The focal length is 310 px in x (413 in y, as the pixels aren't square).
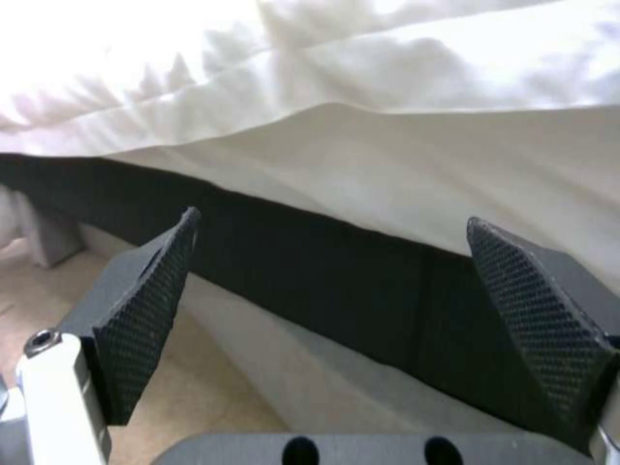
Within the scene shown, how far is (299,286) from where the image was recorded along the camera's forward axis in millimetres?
397

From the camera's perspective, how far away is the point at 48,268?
0.810 meters

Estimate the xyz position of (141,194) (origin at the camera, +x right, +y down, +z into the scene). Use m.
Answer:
(-0.266, -0.048, 0.498)

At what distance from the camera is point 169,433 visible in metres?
0.492

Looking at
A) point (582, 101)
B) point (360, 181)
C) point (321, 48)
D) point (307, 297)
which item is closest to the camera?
point (582, 101)

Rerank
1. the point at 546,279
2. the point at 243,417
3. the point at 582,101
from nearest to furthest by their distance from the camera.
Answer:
the point at 546,279, the point at 582,101, the point at 243,417

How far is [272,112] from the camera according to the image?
0.816 ft

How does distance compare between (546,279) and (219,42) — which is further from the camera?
(219,42)

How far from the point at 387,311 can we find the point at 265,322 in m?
0.202

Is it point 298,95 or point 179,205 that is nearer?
point 298,95

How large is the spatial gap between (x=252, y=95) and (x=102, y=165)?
401mm

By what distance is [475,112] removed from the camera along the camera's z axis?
0.191 meters

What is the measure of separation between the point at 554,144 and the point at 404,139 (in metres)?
0.093

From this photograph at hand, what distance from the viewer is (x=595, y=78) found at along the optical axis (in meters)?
0.154

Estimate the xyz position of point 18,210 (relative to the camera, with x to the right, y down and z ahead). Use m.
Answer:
(-0.685, -0.044, 0.739)

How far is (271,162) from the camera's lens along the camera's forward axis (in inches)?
12.84

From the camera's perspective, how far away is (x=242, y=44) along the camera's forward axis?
0.232m

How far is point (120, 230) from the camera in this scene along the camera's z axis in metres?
0.567

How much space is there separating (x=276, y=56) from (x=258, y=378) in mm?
413

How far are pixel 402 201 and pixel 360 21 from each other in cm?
12.2

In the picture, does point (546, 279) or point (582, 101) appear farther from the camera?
point (582, 101)

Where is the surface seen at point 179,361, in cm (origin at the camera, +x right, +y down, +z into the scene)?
(-24.6, 17.6, 59.1)

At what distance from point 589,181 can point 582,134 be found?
0.024 meters
